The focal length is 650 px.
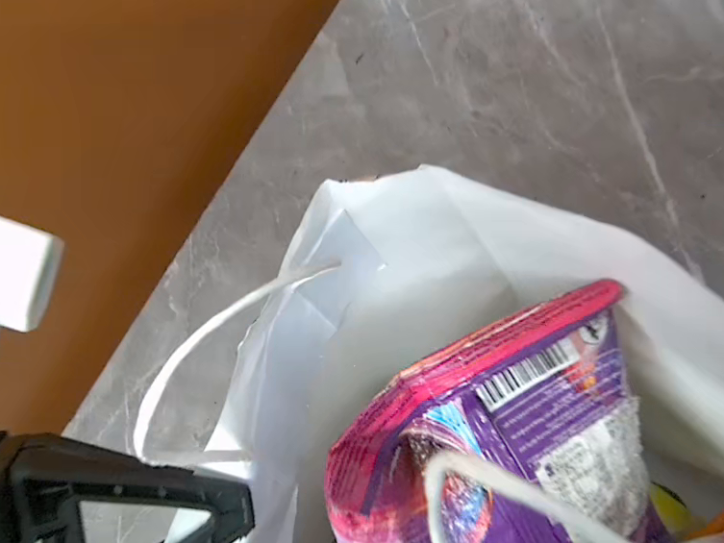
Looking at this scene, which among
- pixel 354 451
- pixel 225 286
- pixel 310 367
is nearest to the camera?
pixel 354 451

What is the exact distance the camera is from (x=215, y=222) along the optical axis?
0.635 metres

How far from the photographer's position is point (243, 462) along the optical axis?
0.233 metres

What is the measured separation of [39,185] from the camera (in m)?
0.540

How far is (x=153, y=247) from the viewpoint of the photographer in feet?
2.132

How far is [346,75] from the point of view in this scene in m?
0.649

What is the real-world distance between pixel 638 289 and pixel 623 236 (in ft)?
0.066

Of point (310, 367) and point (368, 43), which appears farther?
point (368, 43)

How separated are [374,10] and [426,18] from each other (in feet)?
0.210

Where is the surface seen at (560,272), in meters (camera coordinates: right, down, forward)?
(0.071, 0.001, 0.251)

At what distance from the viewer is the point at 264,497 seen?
0.242 meters

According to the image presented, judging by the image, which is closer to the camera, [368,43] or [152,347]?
[152,347]

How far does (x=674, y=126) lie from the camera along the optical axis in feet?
1.620

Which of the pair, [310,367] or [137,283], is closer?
[310,367]

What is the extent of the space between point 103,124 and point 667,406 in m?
0.494

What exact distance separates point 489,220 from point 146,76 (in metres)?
0.448

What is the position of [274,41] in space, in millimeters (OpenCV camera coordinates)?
(-96, -224, 685)

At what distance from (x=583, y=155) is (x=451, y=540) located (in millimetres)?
357

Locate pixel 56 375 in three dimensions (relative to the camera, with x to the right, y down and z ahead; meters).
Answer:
(-0.308, 0.098, 0.612)

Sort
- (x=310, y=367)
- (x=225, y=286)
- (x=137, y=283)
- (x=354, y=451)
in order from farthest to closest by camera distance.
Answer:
(x=137, y=283), (x=225, y=286), (x=310, y=367), (x=354, y=451)

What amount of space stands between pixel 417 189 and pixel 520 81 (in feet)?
1.196

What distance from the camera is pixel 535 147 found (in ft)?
1.743

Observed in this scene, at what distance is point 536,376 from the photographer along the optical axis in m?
0.230
